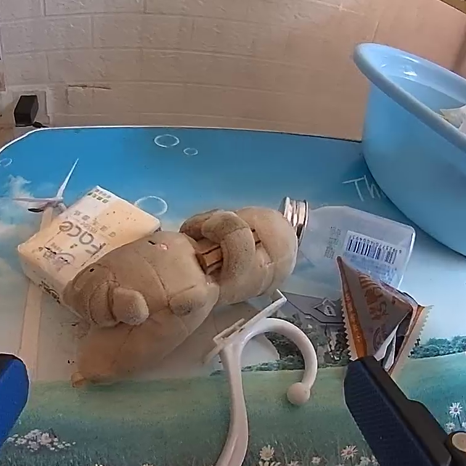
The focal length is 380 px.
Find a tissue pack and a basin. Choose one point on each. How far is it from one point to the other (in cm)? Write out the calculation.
Tissue pack: pixel (84, 241), depth ≈ 18.2 cm
Basin: pixel (447, 201), depth ≈ 20.9 cm
Difference across the image ≈ 22.8 cm
Depth difference = 20.9 − 18.2 = 2.7 cm
Total distance = √(difference across the image² + depth difference²) = √(22.8² + 2.7²) = 23.0 cm
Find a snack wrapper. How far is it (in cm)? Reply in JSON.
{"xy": [377, 311], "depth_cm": 16.3}
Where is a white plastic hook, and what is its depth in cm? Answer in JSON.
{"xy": [237, 404], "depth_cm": 14.5}
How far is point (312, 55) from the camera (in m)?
0.700
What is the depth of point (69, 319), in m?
0.177
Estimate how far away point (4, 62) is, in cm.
66.4
